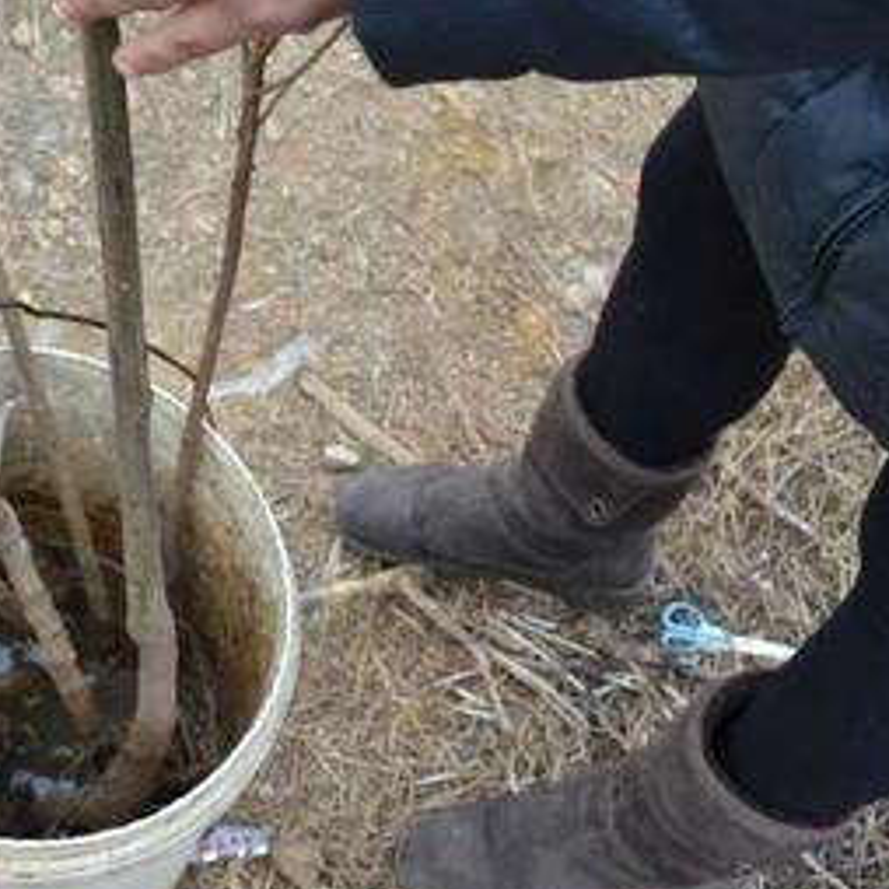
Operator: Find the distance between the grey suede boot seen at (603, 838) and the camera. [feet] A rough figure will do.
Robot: 5 ft
